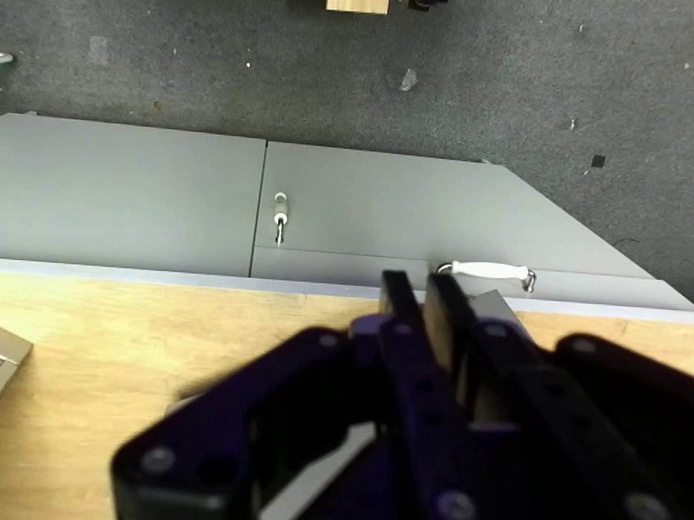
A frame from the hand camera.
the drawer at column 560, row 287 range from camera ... 0.78 metres
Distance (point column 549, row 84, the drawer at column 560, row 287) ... 0.99 metres
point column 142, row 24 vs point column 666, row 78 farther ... point column 666, row 78
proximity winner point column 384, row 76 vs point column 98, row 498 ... point column 98, row 498
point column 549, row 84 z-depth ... 1.56 metres
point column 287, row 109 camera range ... 1.50 metres
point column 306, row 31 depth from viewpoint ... 1.42 metres
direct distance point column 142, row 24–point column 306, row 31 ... 0.43 metres
